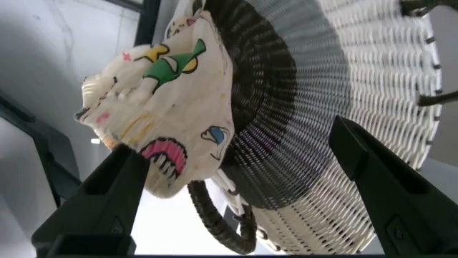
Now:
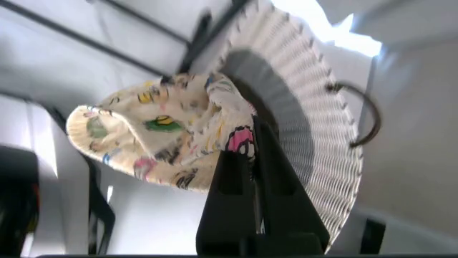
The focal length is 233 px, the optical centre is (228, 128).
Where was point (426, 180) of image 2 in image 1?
out of view
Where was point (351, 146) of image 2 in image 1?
[422, 104]
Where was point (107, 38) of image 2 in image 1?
out of view
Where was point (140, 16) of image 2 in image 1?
out of view
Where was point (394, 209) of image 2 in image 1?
hidden
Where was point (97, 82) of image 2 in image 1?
[24, 25]
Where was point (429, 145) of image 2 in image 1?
out of view
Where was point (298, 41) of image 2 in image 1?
out of view
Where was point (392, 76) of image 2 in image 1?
out of view
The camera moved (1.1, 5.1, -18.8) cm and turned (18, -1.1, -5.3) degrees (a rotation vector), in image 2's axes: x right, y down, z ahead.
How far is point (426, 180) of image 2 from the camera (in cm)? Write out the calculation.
Same point in image 1: out of view, so can't triangulate
Depth: about 86.7 cm
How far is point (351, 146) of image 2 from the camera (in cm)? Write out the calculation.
Same point in image 1: (422, 104)
Lens distortion: small
With the camera's turn undone = (422, 104) rotated by (-18, 1.1, 5.3) degrees = (434, 198)
Shift in x = 434 - 351 = 83 px
Pixels from centre = 434 - 228 = 206 px
Depth = (focal length * move right - pixels from centre * move ahead) / shift = (233 * 1.1 - 206 * (-18.8)) / 83 = (256.3 - (-3872.8)) / 83 = 4129.1 / 83 = 49.7 cm
